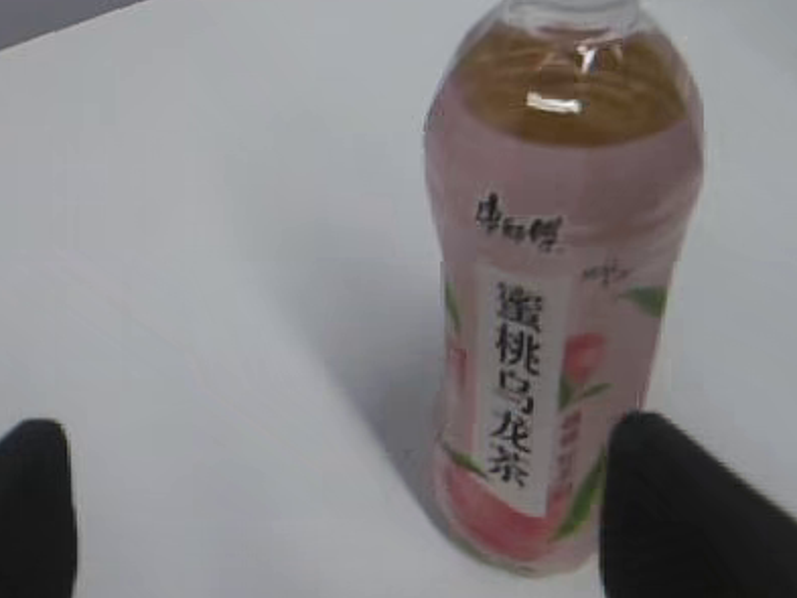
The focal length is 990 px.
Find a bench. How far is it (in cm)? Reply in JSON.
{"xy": [71, 270], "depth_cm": 43.1}
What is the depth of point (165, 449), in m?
0.359
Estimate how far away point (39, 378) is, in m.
0.388
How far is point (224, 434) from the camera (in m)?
0.361
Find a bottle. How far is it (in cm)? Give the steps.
Location: (558, 270)
Edge pixels: (432, 215), (692, 215)
Size in pixels = 692 − 432 = 260 px
Actual size ≈ 5.7 cm
Depth = focal length × actual size ÷ size in pixels = 990 × 5.7 ÷ 260 = 21.7 cm
